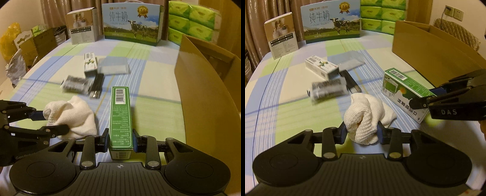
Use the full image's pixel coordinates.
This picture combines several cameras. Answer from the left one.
### need width of the long green box at (120, 114)
2.6 cm

### How far into the scene is the open cardboard box at (200, 90), counting from the camera?
A) 14.6 cm
B) 26.6 cm
C) 48.7 cm
A

### Camera distance of the milk carton case at (131, 22)?
A) 61.6 cm
B) 26.5 cm
C) 40.4 cm
C

### which of the long green box at (120, 114) and the beige product box at (82, 25) does the camera see from farther away
A) the beige product box
B) the long green box
A

